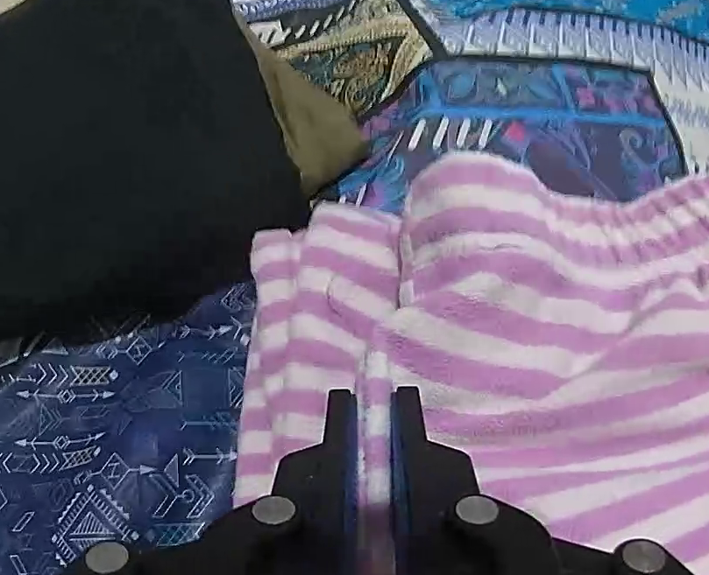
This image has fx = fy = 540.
Find the black garment. Give the pixel, then the depth in cm. Return JSON.
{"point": [64, 163], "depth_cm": 18.9}
How far off is the point at (629, 197) from whoever took this picture in cm? Return JSON.
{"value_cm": 21.8}
